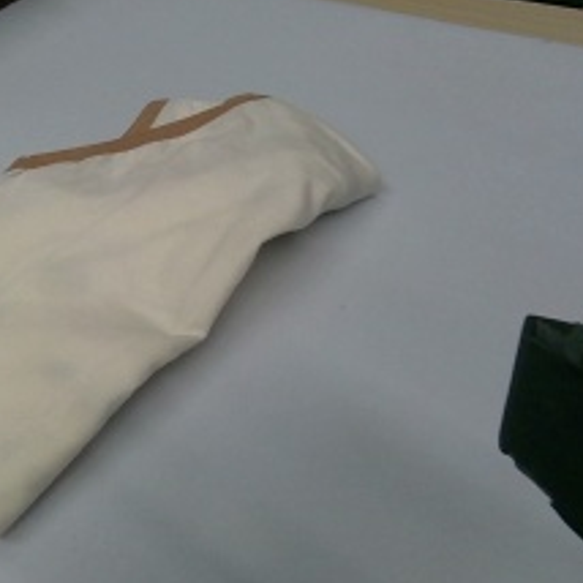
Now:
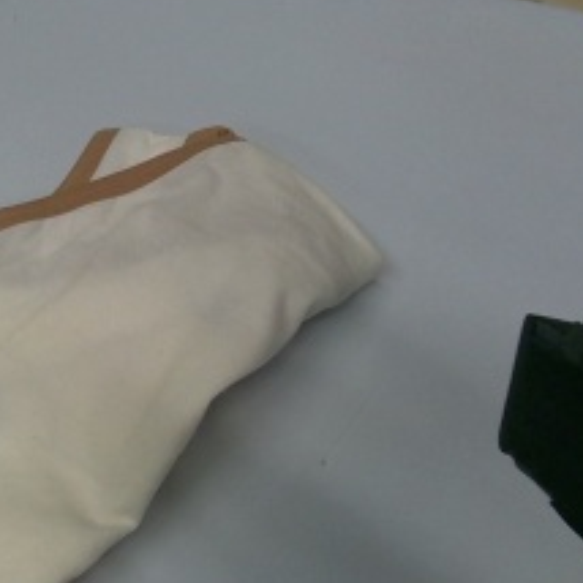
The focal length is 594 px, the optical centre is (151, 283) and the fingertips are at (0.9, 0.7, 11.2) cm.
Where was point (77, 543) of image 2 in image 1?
[160, 342]
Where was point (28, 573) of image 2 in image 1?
[124, 360]
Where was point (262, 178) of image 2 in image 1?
[287, 120]
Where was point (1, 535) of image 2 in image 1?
[97, 343]
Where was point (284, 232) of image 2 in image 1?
[307, 148]
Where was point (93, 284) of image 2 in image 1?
[158, 191]
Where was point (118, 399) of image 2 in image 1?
[183, 259]
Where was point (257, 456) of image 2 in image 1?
[290, 305]
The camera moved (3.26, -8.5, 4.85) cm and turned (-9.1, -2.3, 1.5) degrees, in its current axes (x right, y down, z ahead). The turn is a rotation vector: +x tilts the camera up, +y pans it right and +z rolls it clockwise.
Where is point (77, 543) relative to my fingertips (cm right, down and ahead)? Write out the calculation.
Match in image 1: (160, 342)
Lens distortion: small
Corrected for the turn = (160, 342) rotated by (9.1, 2.3, -1.5) degrees = (184, 247)
Shift in y = 247 - 543 = -296 px
Pixels from centre = 247 - 283 = -36 px
Depth = (focal length * move down - pixels from centre * move ahead) / shift = (594 * (-8.5) - (-36) * 4.85) / (-296) = (-5049 - (-174.6)) / (-296) = -4874.4 / (-296) = 16.5 cm
Right of the camera = (x - centre x) * depth / focal length = (77 - 151) * 16.5 / 594 = -2.1 cm
Down from the camera = (y - centre y) * depth / focal length = (543 - 283) * 16.5 / 594 = 7.2 cm
From the fingertips = (right, down, depth) - fingertips = (-2.1, 7.2, 16.5) - (0.9, 0.7, 11.2) = (-3.0, 6.5, 5.3) cm
Would the fingertips close on that exact spot? no
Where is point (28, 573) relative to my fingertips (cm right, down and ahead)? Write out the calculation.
Match in image 1: (124, 360)
Lens distortion: small
Corrected for the turn = (124, 360) rotated by (9.1, 2.3, -1.5) degrees = (149, 266)
Shift in y = 266 - 573 = -307 px
Pixels from centre = 266 - 283 = -17 px
Depth = (focal length * move down - pixels from centre * move ahead) / shift = (594 * (-8.5) - (-17) * 4.85) / (-307) = (-5049 - (-82.45)) / (-307) = -4966.55 / (-307) = 16.2 cm
Right of the camera = (x - centre x) * depth / focal length = (28 - 151) * 16.2 / 594 = -3.4 cm
Down from the camera = (y - centre y) * depth / focal length = (573 - 283) * 16.2 / 594 = 7.9 cm
From the fingertips = (right, down, depth) - fingertips = (-3.4, 7.9, 16.2) - (0.9, 0.7, 11.2) = (-4.3, 7.2, 5.0) cm
Would the fingertips close on that exact spot? no
